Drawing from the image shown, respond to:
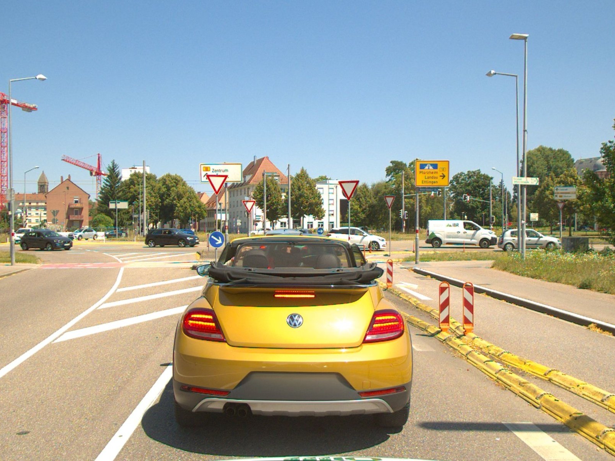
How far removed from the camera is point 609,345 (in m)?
8.53

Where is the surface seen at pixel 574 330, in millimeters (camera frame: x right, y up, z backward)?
(4208, -1498, -9831)

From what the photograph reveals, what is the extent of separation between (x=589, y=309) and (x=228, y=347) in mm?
9270

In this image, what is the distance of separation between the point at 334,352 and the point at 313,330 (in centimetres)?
20

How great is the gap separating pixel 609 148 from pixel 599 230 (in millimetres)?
3270

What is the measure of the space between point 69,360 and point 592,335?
290 inches

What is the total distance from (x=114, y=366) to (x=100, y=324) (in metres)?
3.50

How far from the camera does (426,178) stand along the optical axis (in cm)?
2762

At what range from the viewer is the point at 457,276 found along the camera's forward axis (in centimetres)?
1922

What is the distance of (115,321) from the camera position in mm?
10507

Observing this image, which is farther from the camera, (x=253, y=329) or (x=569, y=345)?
(x=569, y=345)

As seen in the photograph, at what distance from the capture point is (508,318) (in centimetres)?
1108

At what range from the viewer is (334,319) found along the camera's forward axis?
4.27 meters

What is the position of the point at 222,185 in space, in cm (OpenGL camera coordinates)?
(-315, 159, -2298)

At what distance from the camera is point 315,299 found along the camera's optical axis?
438 centimetres

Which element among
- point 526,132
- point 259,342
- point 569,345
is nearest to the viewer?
point 259,342

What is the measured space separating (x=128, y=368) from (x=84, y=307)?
21.2ft

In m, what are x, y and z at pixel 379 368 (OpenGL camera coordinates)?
(0.47, -0.87, -4.10)

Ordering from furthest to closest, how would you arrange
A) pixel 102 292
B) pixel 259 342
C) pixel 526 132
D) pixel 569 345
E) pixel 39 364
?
pixel 526 132, pixel 102 292, pixel 569 345, pixel 39 364, pixel 259 342

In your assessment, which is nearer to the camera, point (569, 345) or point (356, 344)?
point (356, 344)

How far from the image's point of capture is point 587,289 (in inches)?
572

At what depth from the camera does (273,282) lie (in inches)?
179

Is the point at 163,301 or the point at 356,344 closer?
the point at 356,344
